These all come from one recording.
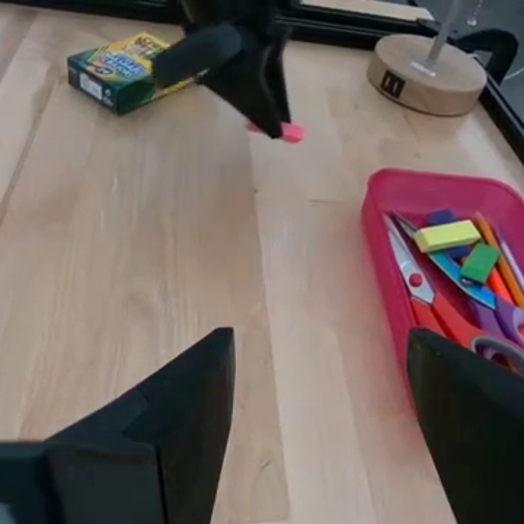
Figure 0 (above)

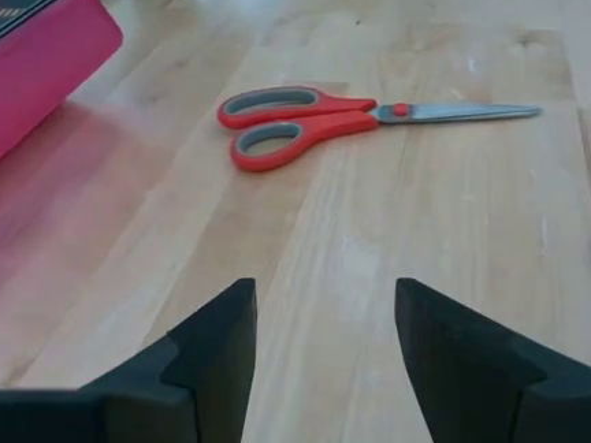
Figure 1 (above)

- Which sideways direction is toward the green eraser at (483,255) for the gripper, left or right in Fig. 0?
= right
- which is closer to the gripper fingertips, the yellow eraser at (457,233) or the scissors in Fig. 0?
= scissors
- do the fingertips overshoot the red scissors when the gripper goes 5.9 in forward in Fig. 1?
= No.
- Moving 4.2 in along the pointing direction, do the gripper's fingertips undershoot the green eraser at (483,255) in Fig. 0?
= Yes.
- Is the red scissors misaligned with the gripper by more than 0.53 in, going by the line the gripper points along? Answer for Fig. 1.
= Yes.
